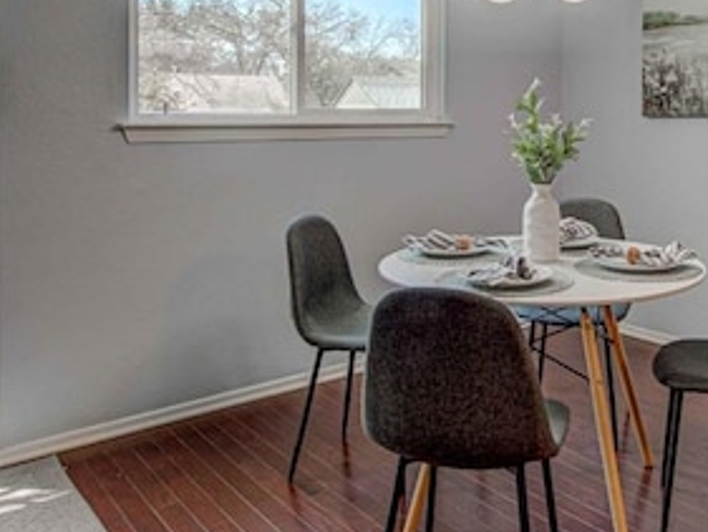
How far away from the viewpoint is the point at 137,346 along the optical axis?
3.41 m

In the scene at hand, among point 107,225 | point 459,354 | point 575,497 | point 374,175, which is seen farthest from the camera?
point 374,175

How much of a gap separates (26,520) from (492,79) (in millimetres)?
3050

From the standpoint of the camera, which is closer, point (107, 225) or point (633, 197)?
point (107, 225)

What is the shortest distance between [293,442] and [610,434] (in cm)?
138

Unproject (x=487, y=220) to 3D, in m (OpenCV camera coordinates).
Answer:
(0.75, -0.25, 4.45)

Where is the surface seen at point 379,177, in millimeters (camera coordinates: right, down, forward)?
(133, -435, 3998)

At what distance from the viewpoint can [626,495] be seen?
2667mm

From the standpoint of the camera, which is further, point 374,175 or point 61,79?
point 374,175

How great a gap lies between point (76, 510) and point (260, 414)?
960 mm

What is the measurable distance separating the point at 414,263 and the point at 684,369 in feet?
2.93

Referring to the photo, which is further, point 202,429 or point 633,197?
point 633,197

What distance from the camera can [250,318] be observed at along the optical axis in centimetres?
370

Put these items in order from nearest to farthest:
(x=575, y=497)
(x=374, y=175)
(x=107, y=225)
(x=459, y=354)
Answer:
(x=459, y=354) → (x=575, y=497) → (x=107, y=225) → (x=374, y=175)

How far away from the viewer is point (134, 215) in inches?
131

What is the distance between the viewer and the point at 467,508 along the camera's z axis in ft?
8.66

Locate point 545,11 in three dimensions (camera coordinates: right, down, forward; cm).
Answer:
(112, -148, 460)

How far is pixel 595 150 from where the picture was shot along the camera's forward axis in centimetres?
460

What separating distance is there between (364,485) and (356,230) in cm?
145

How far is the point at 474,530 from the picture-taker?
250 centimetres

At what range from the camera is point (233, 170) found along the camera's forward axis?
356 cm

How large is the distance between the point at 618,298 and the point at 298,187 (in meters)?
1.93

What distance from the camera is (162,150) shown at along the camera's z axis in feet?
11.1
